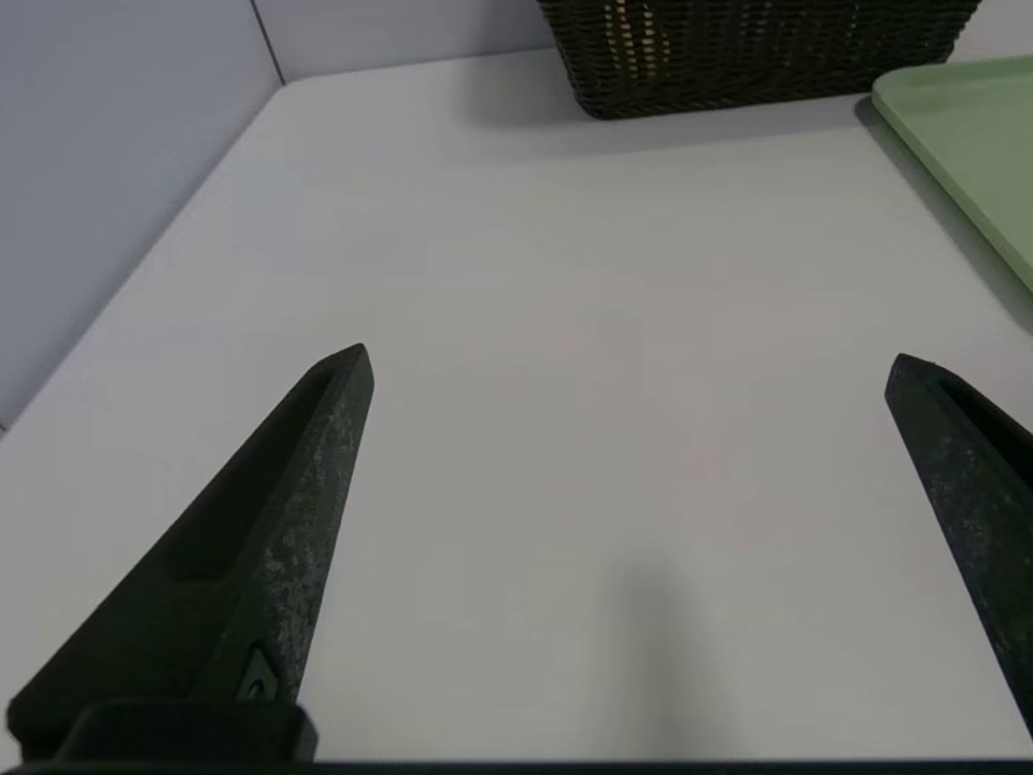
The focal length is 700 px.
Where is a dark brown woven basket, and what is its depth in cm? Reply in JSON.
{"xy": [664, 55], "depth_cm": 41.1}
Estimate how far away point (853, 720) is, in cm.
17.0
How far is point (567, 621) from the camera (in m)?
0.20
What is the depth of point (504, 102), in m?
0.49
